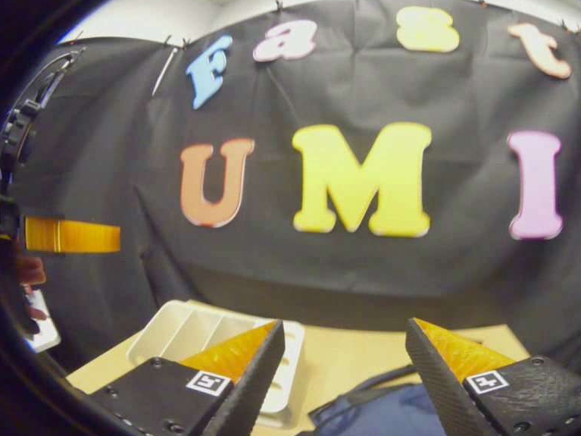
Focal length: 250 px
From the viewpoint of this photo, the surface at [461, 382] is 5.7 cm away.
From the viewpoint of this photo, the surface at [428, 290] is 55.1 cm away.
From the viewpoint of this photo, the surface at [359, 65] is 59.4 cm away.
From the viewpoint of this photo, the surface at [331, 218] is 65.9 cm away.
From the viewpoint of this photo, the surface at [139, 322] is 90.0 cm away.
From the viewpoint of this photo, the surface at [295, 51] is 66.1 cm away.
